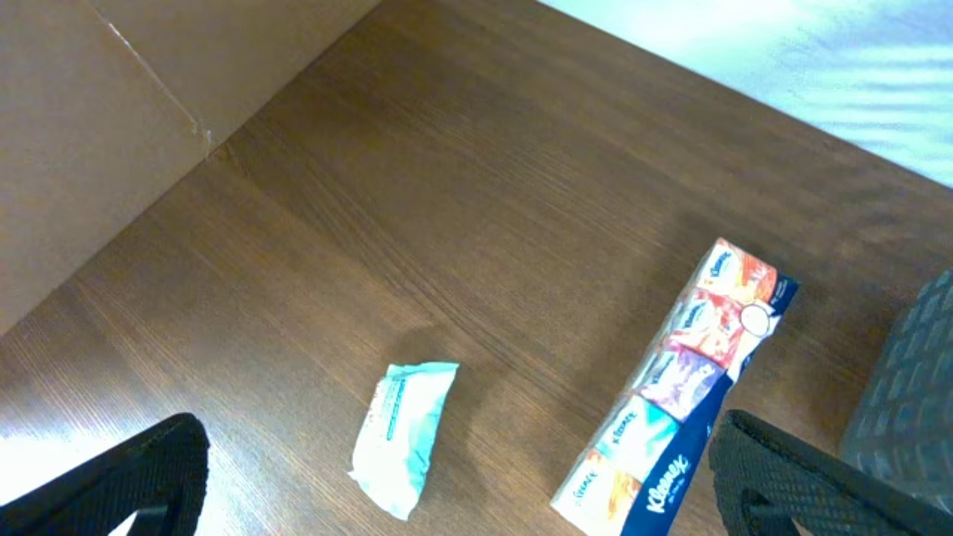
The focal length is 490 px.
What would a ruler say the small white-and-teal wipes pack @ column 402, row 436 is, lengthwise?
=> about 0.11 m
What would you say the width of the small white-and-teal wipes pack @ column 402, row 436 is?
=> about 0.06 m
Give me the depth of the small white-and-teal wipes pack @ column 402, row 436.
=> about 0.39 m
